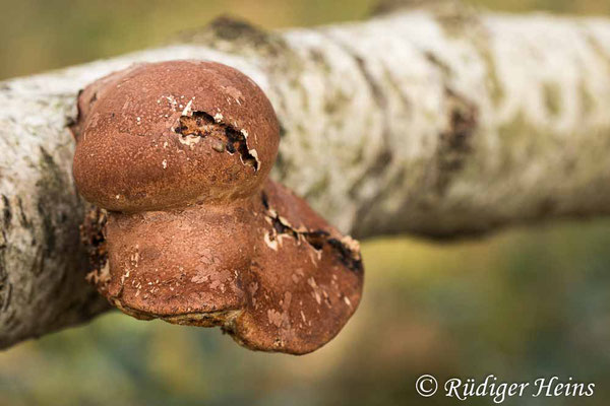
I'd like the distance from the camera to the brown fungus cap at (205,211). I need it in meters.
~0.325 meters
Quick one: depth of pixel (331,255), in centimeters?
~36.8 centimeters
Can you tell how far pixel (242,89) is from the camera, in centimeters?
~32.7 centimeters
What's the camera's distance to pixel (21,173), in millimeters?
~330 millimeters
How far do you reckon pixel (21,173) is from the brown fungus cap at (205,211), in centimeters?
~5.9 centimeters
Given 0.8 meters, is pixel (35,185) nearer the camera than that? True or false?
true
